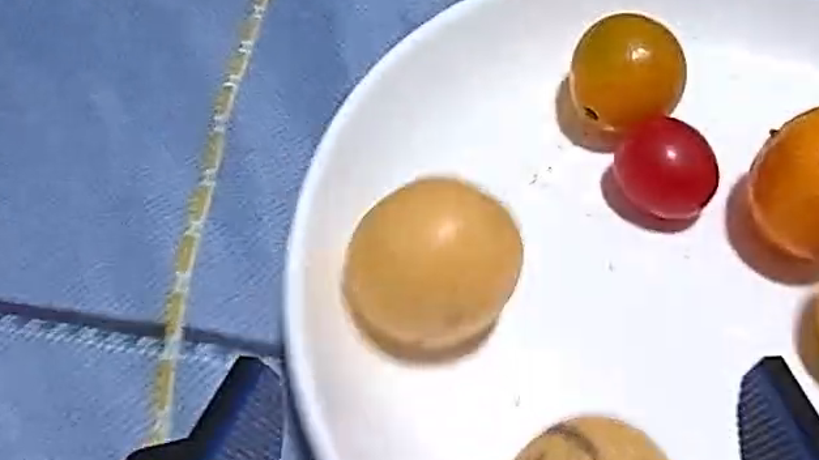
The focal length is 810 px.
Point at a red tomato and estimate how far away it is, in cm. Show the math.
Position in the image: (668, 173)
Endpoints: (626, 137), (707, 201)
Apparent size = √((707 - 626)² + (201 - 137)²) = 103 px
Real size ≈ 3.0 cm
Distance from the camera = focal length · real size / apparent size = 810 · 3.0 / 103 = 23.6 cm
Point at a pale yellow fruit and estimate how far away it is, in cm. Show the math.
Position in the image: (436, 248)
Endpoints: (382, 345), (477, 190)
Apparent size = √((477 - 382)² + (345 - 190)²) = 182 px
Real size ≈ 4.4 cm
Distance from the camera = focal length · real size / apparent size = 810 · 4.4 / 182 = 19.6 cm
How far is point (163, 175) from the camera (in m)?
0.24
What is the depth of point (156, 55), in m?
0.28
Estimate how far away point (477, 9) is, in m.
0.25
